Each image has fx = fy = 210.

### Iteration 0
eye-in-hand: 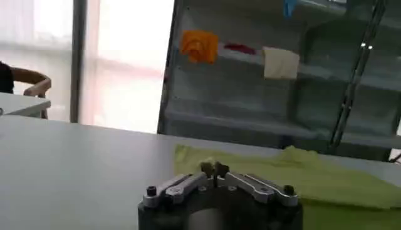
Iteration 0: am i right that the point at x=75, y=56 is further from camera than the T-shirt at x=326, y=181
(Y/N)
Y.
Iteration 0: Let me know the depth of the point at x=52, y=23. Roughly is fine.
Roughly 148 centimeters.

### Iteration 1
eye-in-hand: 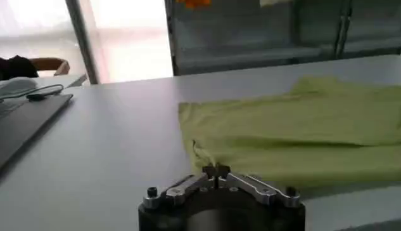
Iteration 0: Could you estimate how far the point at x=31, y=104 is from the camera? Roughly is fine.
Roughly 60 centimeters.

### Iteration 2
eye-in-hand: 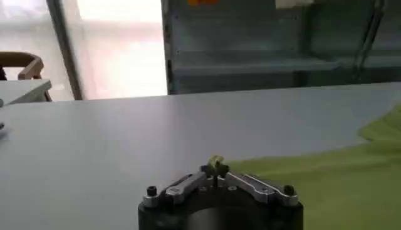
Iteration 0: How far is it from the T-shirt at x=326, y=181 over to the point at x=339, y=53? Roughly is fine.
Roughly 101 centimeters.
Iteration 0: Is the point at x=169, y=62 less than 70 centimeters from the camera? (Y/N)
N.
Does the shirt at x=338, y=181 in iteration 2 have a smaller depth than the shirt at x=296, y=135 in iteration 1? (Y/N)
Y.
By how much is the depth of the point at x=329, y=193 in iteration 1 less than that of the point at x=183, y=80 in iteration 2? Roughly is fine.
115 centimeters.
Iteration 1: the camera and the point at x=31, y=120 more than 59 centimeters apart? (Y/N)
N.
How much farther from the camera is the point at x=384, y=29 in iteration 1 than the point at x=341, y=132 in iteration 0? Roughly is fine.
58 centimeters.
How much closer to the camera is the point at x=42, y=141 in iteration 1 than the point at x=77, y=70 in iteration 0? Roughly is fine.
117 centimeters.
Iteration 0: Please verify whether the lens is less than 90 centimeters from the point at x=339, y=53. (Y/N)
N.
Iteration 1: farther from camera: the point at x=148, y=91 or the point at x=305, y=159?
The point at x=148, y=91.
